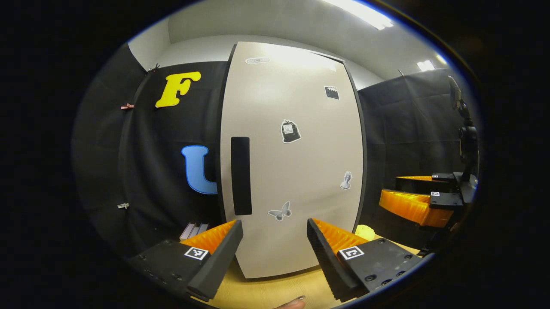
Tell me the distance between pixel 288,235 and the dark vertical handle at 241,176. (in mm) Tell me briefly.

199 millimetres or so.

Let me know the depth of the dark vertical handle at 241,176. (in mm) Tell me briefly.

Maybe 257 millimetres.

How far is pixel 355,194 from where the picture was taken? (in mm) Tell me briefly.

About 314 millimetres.

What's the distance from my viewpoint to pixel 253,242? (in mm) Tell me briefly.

Depth: 259 millimetres.

